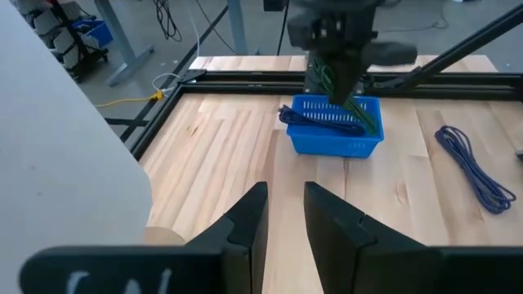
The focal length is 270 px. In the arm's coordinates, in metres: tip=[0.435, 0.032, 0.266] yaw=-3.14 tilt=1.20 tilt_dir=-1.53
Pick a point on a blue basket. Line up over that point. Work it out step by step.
Blue basket: pixel (316, 140)
Spot straight below the gripper: below the image
Gap right in the image ≈ 0.055 m
Gap up in the image ≈ 0.266 m
Image right, in the arm's axes = (cos(yaw), sin(yaw)) = (cos(-3.14), sin(-3.14)) = (-1.000, -0.002)
Image up, in the arm's axes = (-sin(yaw), cos(yaw)) = (0.002, -1.000)
Move = gap right × image right + gap up × image up = 0.055 × (-1.000, -0.002) + 0.266 × (0.002, -1.000) = (-0.054, -0.266) m
Target = tip + move = (0.435, 0.032) + (-0.054, -0.266) = (0.381, -0.234) m
Distance to move = √((-0.054)² + (-0.266)²) = 0.271 m
Already lined up (within 0.02 m)? 0.271 ≥ 0.02, so no
